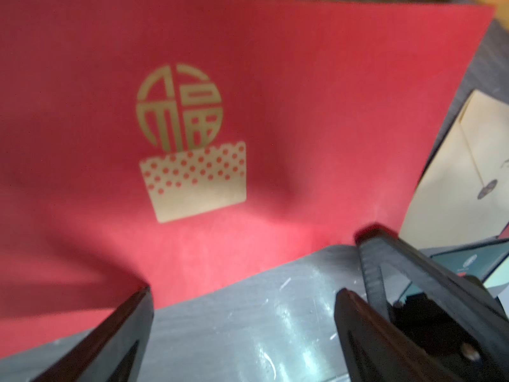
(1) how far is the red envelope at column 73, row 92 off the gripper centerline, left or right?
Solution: 41 millimeters left.
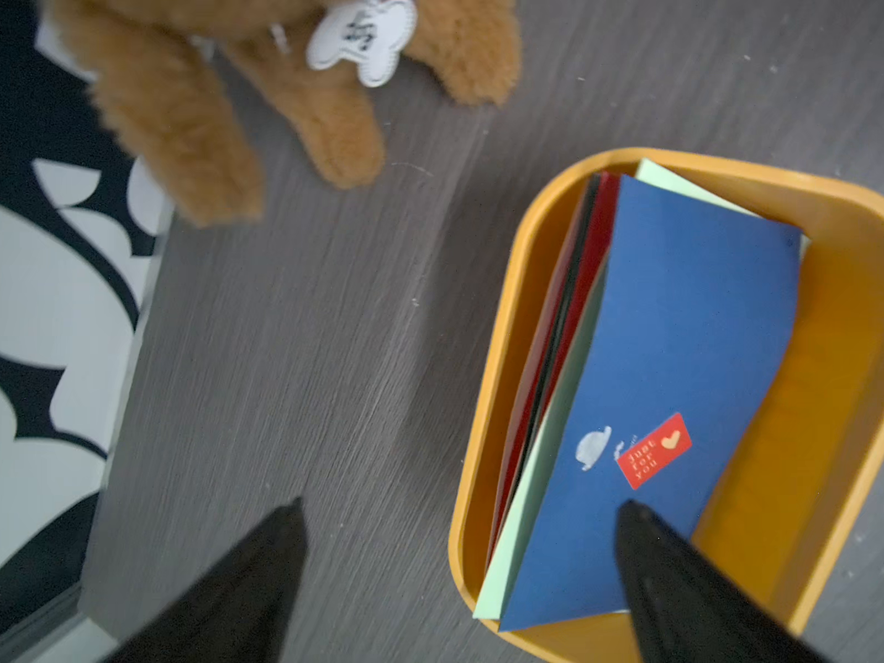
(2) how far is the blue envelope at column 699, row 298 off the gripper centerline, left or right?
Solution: 107 millimeters right.
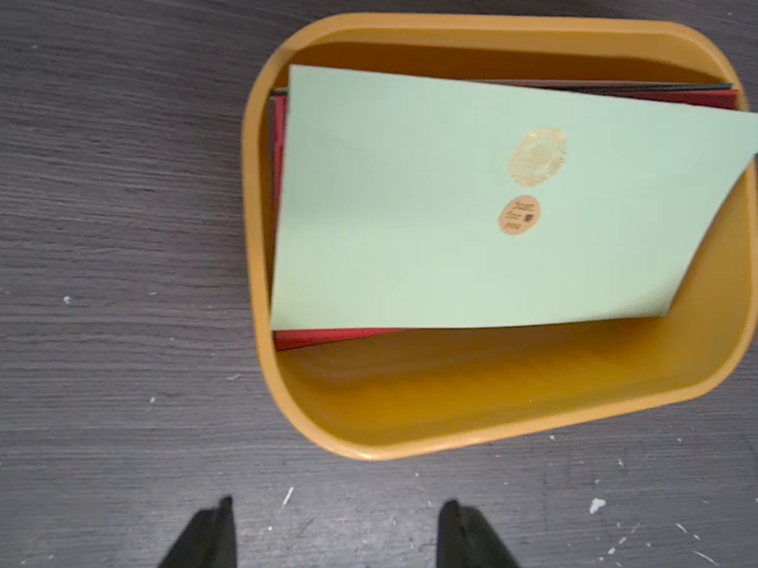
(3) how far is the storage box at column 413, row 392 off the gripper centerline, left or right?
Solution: 42 millimeters right.
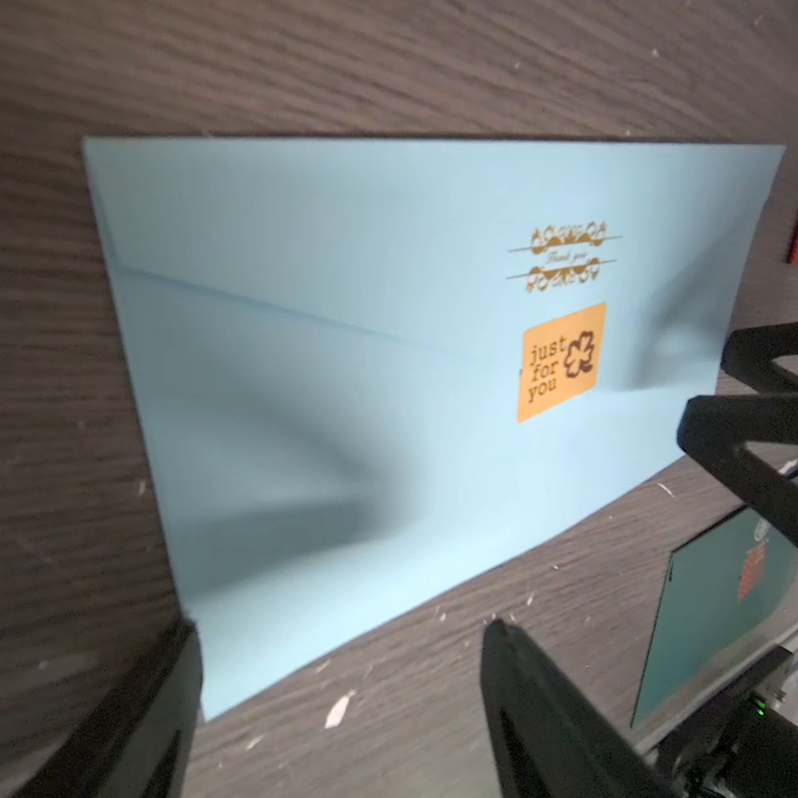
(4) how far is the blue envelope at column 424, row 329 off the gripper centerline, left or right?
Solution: 21 millimeters right.
